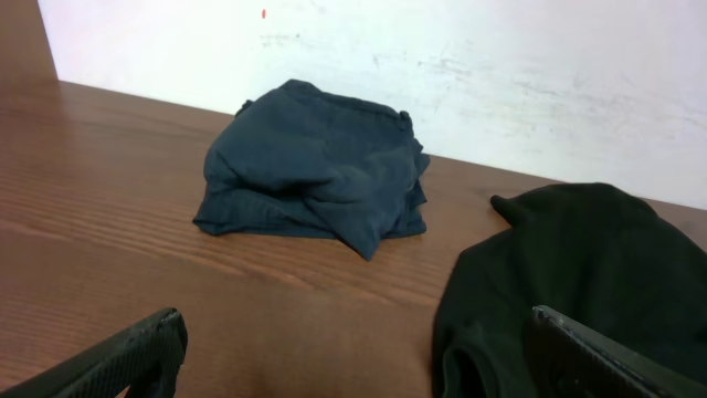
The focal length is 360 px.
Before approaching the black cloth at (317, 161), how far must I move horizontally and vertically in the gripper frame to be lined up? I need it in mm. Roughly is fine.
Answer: 37 millimeters to the left; 48 millimeters down.
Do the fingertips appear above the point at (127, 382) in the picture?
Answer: Yes.
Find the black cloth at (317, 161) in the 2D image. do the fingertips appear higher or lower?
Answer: Lower.
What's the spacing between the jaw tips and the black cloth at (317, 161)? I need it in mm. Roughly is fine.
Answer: Approx. 263 millimeters.
